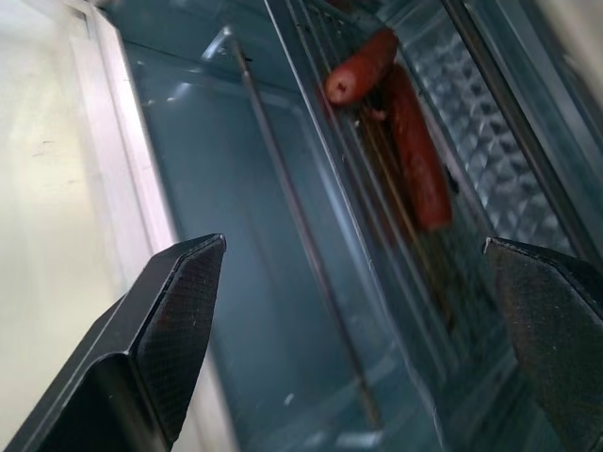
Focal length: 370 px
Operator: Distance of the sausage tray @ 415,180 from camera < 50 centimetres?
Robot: Yep.
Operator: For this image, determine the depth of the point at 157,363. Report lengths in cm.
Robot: It's about 6.3 centimetres away.
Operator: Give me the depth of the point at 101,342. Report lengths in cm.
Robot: Looks like 6.0 centimetres.
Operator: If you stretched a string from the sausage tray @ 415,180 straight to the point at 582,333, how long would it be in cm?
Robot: Best guess: 15.9 centimetres.
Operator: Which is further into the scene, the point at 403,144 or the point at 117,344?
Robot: The point at 403,144 is deeper.
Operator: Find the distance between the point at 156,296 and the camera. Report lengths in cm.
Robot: Around 6.7 centimetres.
